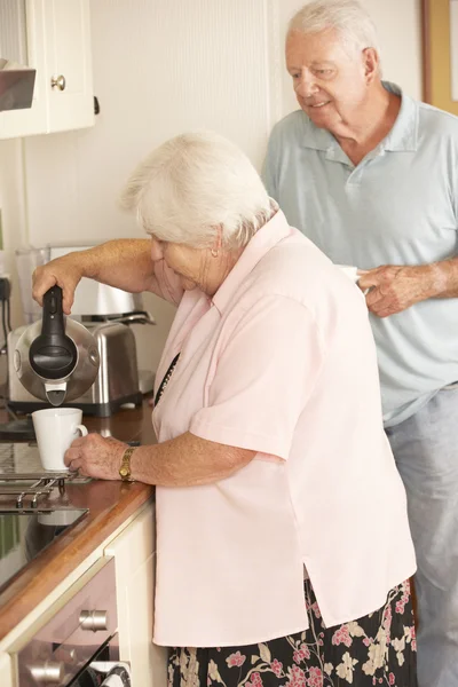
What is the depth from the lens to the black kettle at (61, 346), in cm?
256.8
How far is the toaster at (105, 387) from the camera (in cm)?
287.1
